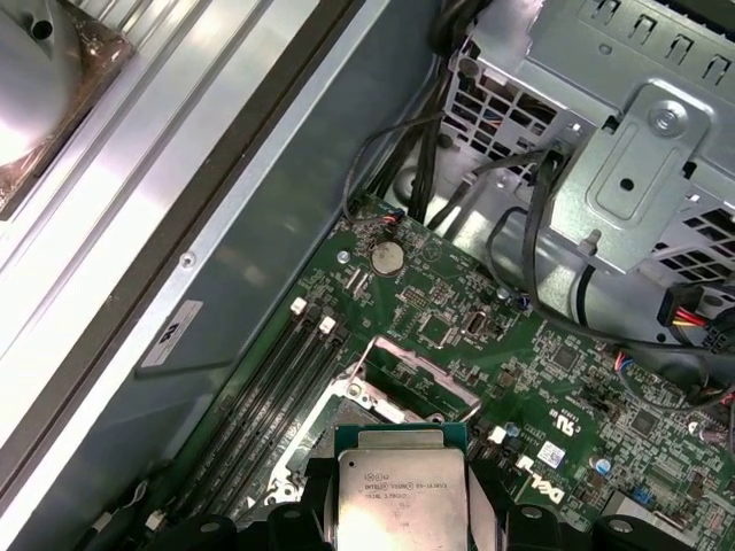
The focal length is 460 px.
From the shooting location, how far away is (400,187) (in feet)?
1.001

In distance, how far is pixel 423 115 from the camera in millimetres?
282

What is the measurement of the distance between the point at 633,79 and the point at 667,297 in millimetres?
113

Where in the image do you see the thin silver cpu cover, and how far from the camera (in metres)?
[428,367], 0.272 metres

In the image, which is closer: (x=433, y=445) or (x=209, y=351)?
(x=433, y=445)

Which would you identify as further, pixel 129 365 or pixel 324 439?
pixel 324 439

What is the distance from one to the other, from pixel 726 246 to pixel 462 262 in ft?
0.441

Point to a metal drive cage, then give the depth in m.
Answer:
[625, 173], 0.202 m

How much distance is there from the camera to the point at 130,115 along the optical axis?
32.3 cm

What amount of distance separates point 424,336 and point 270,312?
95 mm

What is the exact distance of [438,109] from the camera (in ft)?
0.914

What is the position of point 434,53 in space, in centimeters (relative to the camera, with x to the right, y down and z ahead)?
(4.1, -13.6, 26.9)

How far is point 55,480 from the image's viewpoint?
13.3cm

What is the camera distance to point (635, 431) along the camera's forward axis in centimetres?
26.7

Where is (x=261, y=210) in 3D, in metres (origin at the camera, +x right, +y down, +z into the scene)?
(-0.039, -0.026, 0.168)

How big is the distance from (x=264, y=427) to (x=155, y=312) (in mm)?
159

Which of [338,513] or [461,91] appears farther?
[461,91]

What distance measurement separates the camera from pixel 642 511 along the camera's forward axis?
25.5 centimetres

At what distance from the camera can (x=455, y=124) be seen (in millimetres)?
282
